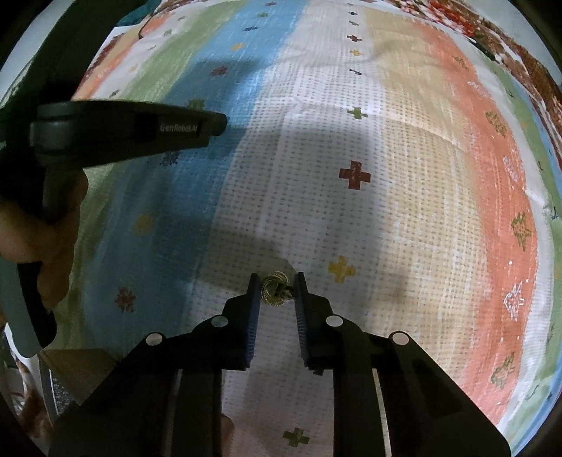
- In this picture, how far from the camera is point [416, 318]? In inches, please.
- 4.1in.
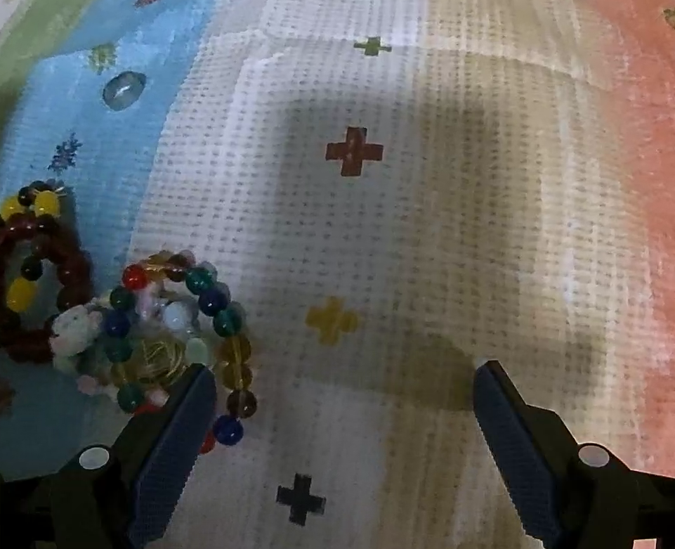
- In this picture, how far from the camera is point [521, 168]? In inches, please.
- 5.7in.
